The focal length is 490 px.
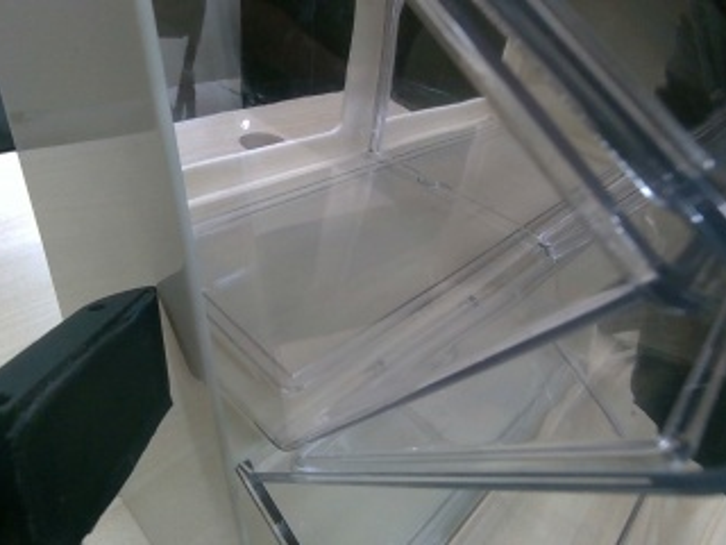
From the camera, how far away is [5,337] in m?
0.263

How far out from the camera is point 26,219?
13.57 inches

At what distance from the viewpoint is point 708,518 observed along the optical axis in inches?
10.13

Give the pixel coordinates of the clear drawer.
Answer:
[504, 341]

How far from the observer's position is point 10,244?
0.321 m

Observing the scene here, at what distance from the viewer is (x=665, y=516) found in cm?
25.3
